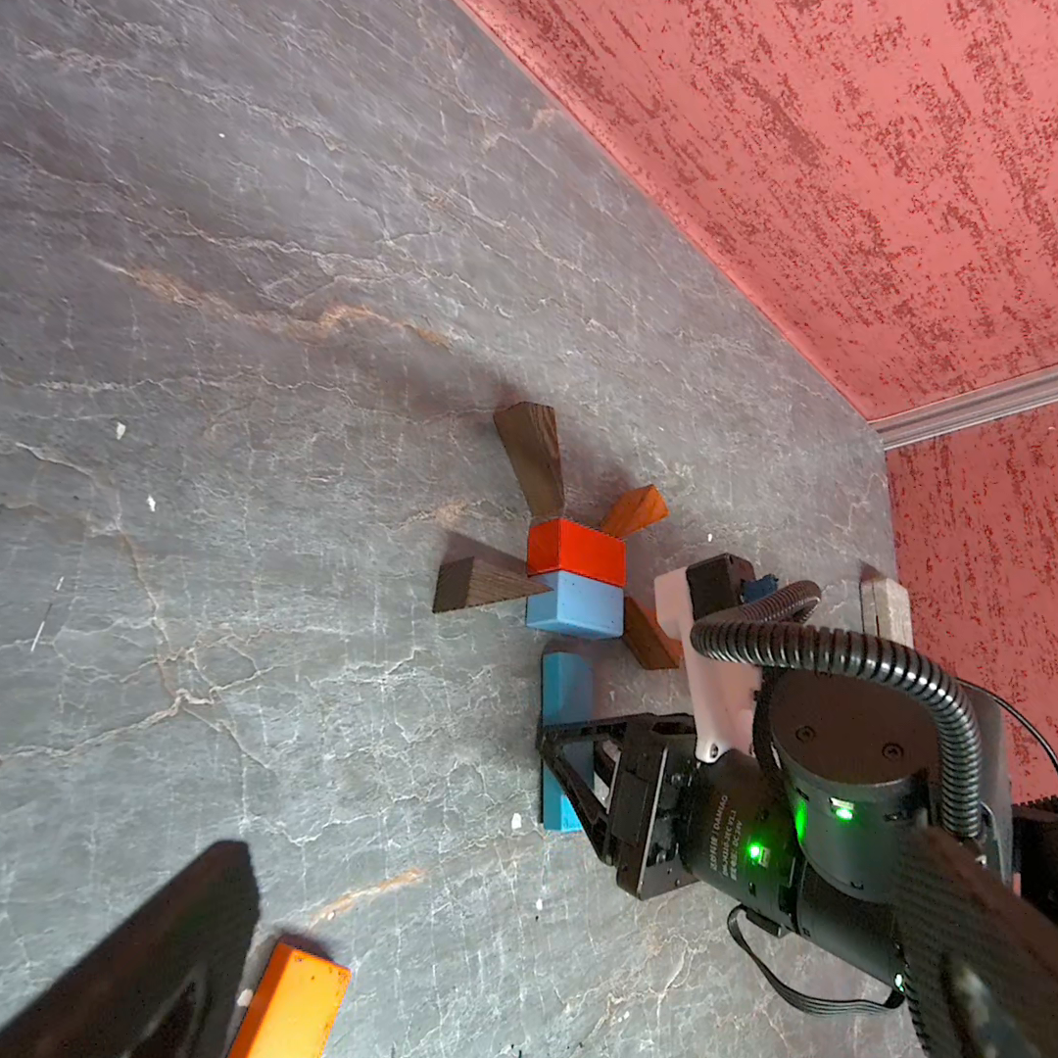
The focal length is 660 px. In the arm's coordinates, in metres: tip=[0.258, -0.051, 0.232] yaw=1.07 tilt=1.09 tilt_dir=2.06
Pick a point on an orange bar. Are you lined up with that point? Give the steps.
Orange bar: pixel (575, 550)
Going straight down, the gripper lands at: (136, 805)
Error right in the picture ≈ 0.196 m
Error up in the picture ≈ 0.125 m
Picture right, in the arm's axes = (cos(yaw), sin(yaw)) = (cos(1.07), sin(1.07)) = (0.480, 0.877)
Picture up, in the arm's axes = (-sin(yaw), cos(yaw)) = (-0.877, 0.480)
Move = error right × picture right + error up × picture up = 0.196 × (0.480, 0.877) + 0.125 × (-0.877, 0.480) = (-0.016, 0.232) m
Target = tip + move = (0.258, -0.051) + (-0.016, 0.232) = (0.242, 0.181) m
Length of the move = √((-0.016)² + 0.232²) = 0.233 m
Lined up (within 0.02 m)? 0.233 ≥ 0.02, so no
